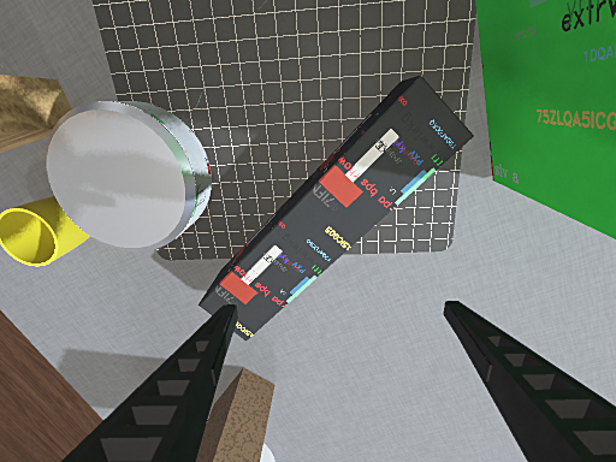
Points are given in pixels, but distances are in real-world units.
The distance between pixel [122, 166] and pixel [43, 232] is 3.9 in.
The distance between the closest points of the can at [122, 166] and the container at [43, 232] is 0.4 in.
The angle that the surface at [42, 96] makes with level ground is 90 degrees.
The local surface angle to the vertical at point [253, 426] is 0 degrees.
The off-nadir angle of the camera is 22 degrees.
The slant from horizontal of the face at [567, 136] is 90 degrees.
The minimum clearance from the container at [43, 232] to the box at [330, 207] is 3.6 in.
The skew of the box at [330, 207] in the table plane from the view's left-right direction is 47 degrees.
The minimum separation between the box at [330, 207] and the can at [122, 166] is 1.4 in.
